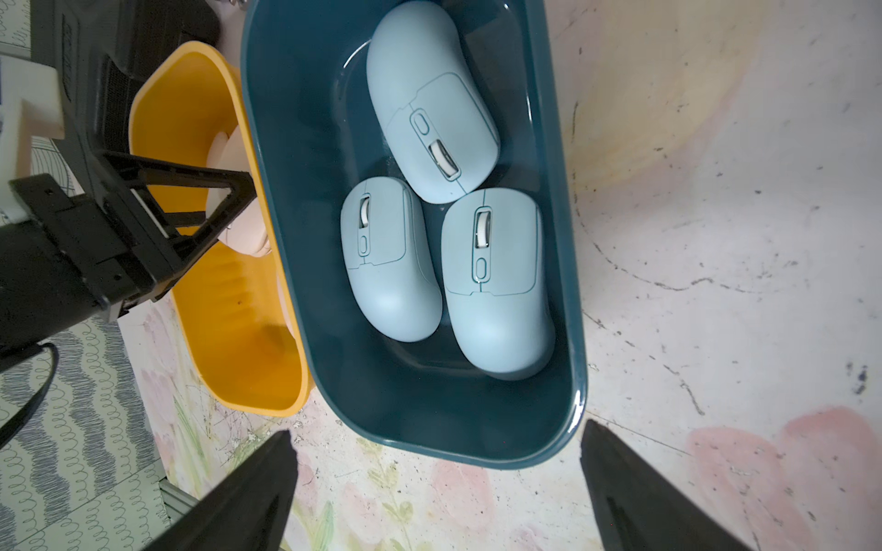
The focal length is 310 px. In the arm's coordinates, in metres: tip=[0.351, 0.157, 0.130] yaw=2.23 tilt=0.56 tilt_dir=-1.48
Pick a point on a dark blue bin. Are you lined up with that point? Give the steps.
Dark blue bin: pixel (411, 396)
Spot straight below the gripper: (509, 346)
Error right in the image ≈ -0.066 m
Error up in the image ≈ -0.049 m
Image right, in the arm's axes = (cos(yaw), sin(yaw)) = (cos(2.23), sin(2.23)) = (-0.612, 0.790)
Image up, in the arm's axes = (-sin(yaw), cos(yaw)) = (-0.790, -0.612)
Move = error right × image right + error up × image up = -0.066 × (-0.612, 0.790) + (-0.049) × (-0.790, -0.612) = (0.079, -0.022) m
Target = tip + move = (0.351, 0.157) + (0.079, -0.022) = (0.430, 0.135) m
Length of the move = √(0.079² + (-0.022)²) = 0.082 m
Lined up (within 0.02 m)? 0.082 ≥ 0.02, so no
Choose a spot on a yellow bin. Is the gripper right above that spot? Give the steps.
Yellow bin: pixel (249, 358)
Spot straight below the gripper: (509, 346)
Error right in the image ≈ -0.260 m
Error up in the image ≈ -0.069 m
Image right, in the arm's axes = (cos(yaw), sin(yaw)) = (cos(2.23), sin(2.23)) = (-0.612, 0.790)
Image up, in the arm's axes = (-sin(yaw), cos(yaw)) = (-0.790, -0.612)
Move = error right × image right + error up × image up = -0.260 × (-0.612, 0.790) + (-0.069) × (-0.790, -0.612) = (0.214, -0.163) m
Target = tip + move = (0.351, 0.157) + (0.214, -0.163) = (0.565, -0.006) m
Length of the move = √(0.214² + (-0.163)²) = 0.269 m
Lined up (within 0.02 m)? 0.269 ≥ 0.02, so no
